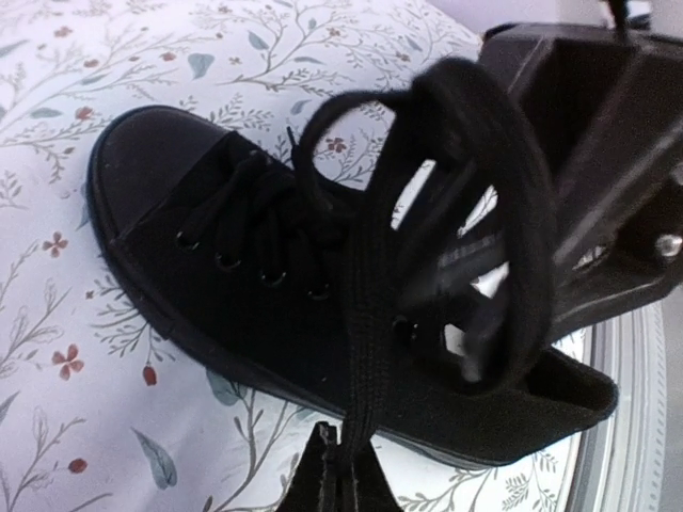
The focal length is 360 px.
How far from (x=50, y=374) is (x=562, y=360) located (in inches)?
8.12

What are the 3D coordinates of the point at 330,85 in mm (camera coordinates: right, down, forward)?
(-6, -126, 259)

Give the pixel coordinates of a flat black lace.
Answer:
(367, 319)

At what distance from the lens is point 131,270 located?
0.380 ft

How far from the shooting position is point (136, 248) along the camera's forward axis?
11.6 cm

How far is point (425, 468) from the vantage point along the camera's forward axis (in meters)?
0.15

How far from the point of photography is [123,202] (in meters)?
0.12

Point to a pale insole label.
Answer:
(456, 340)

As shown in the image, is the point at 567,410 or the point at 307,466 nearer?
the point at 307,466

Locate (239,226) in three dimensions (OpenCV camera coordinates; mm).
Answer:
(-34, -8, 122)

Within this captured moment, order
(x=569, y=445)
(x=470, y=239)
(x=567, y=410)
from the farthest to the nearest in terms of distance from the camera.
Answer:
(x=569, y=445) → (x=567, y=410) → (x=470, y=239)

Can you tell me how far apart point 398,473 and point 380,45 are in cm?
36.0

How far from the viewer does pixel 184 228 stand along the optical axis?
0.12m

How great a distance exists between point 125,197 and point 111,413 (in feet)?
0.28

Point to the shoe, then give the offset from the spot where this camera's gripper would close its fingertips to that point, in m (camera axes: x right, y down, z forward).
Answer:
[213, 308], offset (-0.043, -0.032, 0.026)

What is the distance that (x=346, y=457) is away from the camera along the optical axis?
0.07 meters

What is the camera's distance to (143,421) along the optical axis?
11.7cm

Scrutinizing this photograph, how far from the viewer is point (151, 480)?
0.351ft

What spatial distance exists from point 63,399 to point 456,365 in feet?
0.49

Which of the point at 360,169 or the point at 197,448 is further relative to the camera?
the point at 360,169
